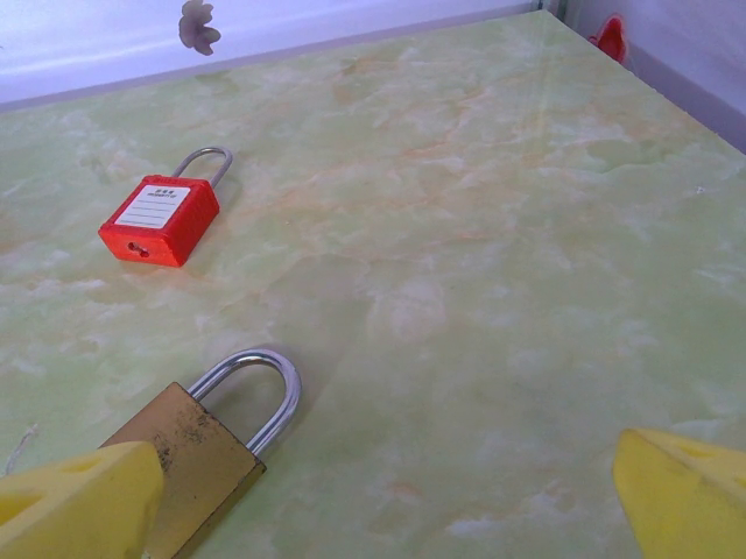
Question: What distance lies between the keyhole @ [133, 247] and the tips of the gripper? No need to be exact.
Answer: approximately 19 cm

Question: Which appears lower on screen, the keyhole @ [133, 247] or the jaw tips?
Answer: the jaw tips

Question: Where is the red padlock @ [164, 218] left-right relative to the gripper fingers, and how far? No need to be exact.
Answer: left 10 cm

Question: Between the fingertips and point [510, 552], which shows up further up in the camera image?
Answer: the fingertips

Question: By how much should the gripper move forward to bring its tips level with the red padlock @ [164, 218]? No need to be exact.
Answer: approximately 14 cm

